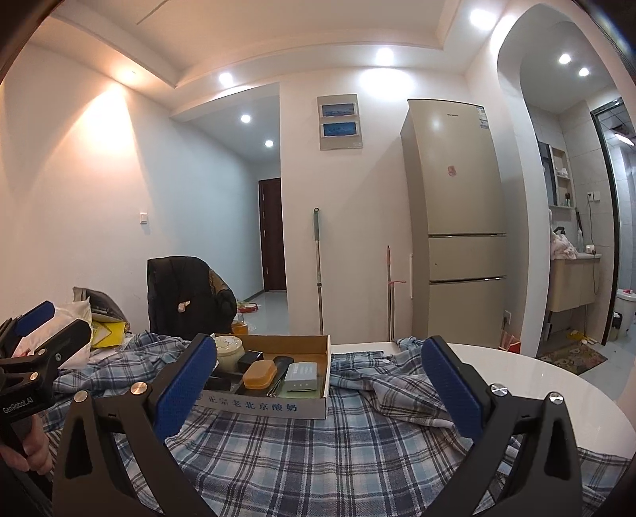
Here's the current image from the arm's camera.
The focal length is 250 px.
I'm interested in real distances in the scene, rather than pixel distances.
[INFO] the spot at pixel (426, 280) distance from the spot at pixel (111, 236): 2.259 metres.
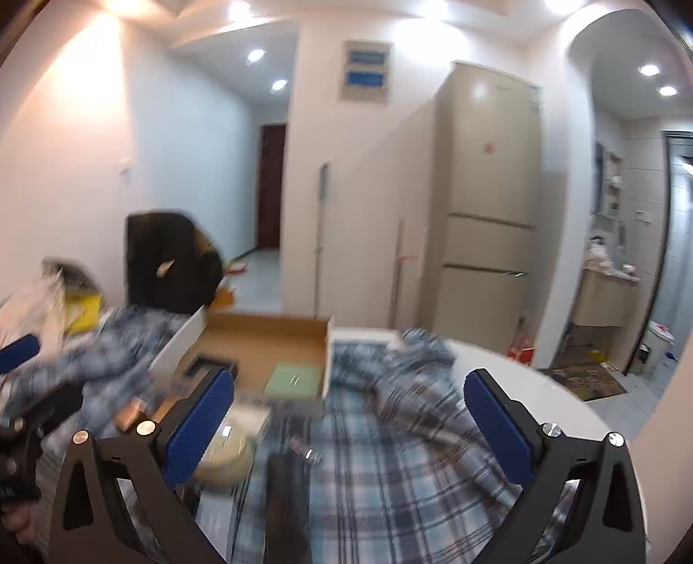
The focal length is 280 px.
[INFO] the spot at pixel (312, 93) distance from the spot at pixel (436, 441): 1.919 metres.
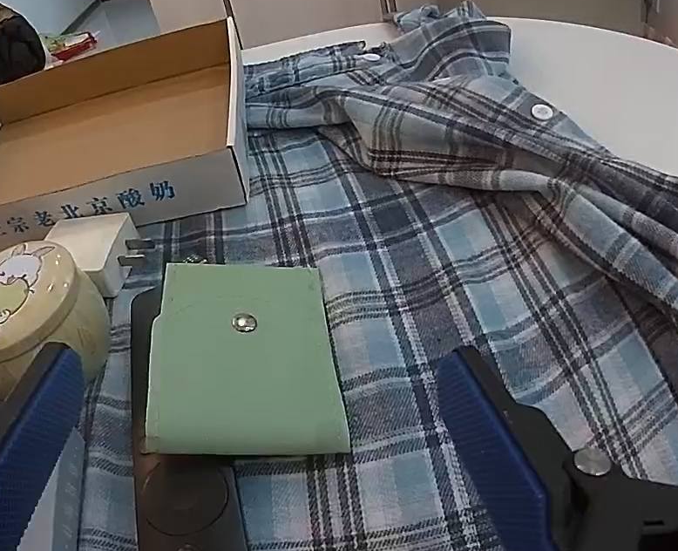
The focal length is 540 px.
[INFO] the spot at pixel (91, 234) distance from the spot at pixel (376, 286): 0.149 metres.
